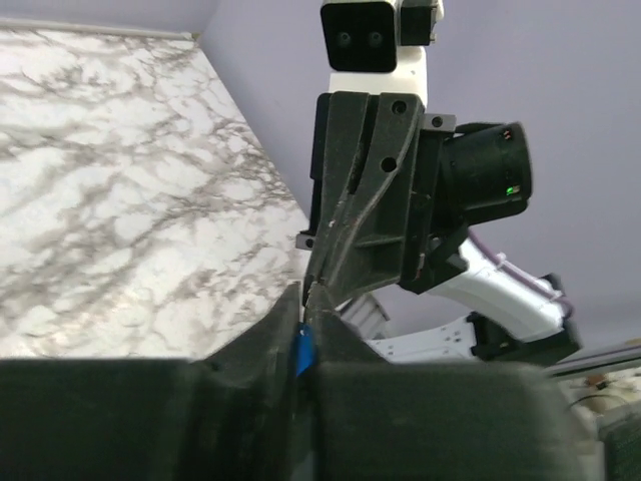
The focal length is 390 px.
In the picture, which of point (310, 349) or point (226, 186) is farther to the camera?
point (226, 186)

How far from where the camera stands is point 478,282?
377 millimetres

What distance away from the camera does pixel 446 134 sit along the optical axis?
0.221 meters

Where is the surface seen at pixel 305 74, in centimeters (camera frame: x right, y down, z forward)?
(-3.7, -37.0, 84.7)

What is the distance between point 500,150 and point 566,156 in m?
0.487

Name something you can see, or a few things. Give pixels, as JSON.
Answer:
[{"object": "keyring", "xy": [303, 353]}]

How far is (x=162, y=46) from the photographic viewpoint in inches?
33.02

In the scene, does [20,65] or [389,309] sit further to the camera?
[389,309]

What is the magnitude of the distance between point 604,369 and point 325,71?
0.789m

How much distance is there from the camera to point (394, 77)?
9.02 inches

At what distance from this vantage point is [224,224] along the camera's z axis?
75.4cm

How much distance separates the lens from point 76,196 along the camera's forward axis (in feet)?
1.906

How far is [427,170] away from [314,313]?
147 millimetres

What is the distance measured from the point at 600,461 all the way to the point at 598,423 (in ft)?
0.188

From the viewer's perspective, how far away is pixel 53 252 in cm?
53.0

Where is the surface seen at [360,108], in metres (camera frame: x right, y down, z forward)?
(0.020, -0.073, 0.210)

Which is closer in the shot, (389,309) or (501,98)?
(501,98)

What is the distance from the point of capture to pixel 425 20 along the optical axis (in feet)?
0.690
